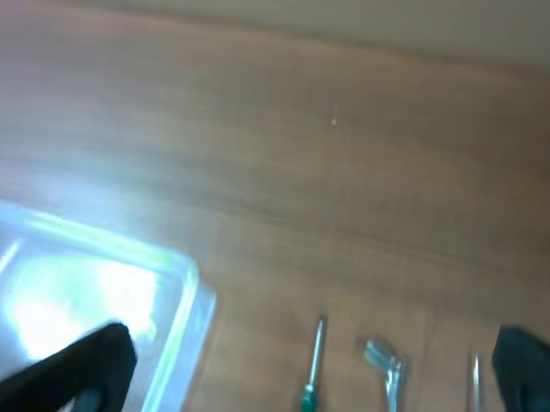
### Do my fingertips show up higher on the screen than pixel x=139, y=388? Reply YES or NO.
YES

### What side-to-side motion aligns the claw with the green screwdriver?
left by 0.003 m

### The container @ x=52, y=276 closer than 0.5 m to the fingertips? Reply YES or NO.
YES

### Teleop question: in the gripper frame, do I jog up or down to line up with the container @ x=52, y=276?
down

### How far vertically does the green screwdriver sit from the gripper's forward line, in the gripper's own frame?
down by 0.199 m

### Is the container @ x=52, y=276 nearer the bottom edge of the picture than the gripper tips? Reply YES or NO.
NO

